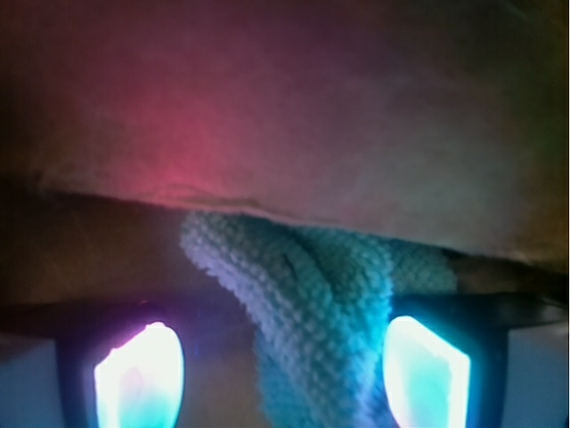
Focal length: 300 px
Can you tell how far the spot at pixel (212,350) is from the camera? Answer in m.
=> 0.080 meters
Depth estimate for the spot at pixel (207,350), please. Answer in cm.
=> 8.0 centimeters
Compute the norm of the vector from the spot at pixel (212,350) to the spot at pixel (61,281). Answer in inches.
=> 1.8 inches
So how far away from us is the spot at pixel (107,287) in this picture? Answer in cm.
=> 7.7 centimeters
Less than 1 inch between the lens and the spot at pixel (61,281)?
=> Nope
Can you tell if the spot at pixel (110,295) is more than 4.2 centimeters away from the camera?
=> Yep
